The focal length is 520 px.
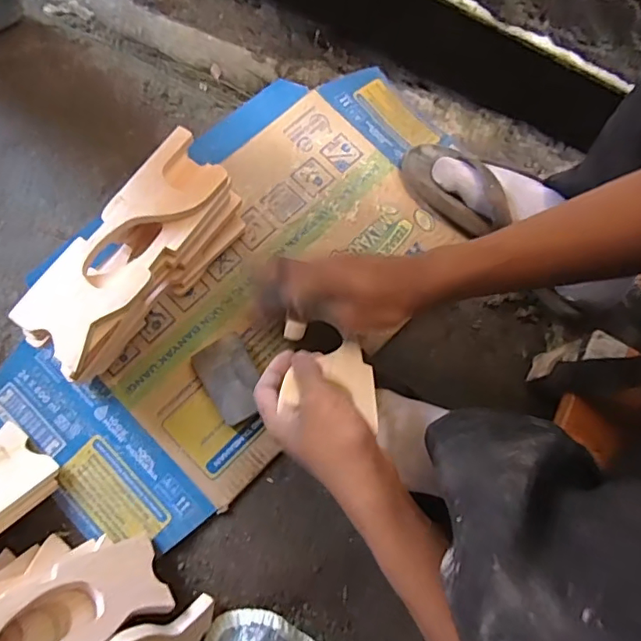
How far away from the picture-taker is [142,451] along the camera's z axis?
1.609ft

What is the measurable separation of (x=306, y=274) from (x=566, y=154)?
23.77 inches

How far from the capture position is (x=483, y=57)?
2.462 ft

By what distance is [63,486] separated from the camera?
1.578 ft

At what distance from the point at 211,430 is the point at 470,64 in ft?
2.064

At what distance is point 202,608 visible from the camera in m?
0.454

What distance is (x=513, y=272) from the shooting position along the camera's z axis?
1.232ft

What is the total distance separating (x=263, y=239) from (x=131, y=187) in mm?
154

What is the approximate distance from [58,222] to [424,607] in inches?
19.11

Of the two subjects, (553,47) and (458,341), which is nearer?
(458,341)

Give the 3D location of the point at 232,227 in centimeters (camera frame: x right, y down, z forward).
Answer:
(-9.2, -9.6, 52.7)

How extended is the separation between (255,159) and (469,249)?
11.50 inches

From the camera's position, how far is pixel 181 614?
449 millimetres

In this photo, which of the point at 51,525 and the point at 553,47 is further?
the point at 553,47

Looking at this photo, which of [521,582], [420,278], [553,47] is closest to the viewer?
[521,582]

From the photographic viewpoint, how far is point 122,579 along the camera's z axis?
1.402 feet

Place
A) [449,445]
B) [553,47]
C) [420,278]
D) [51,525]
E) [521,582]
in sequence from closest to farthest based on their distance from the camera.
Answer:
[521,582], [449,445], [420,278], [51,525], [553,47]

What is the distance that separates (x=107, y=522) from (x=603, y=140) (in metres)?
0.569

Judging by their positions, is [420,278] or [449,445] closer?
[449,445]

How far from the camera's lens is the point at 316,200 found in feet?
1.907

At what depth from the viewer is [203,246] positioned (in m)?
0.498

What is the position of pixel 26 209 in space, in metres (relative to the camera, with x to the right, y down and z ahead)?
(-0.315, -0.119, 0.524)

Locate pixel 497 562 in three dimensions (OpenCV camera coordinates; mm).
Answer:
(59, 82, 182)
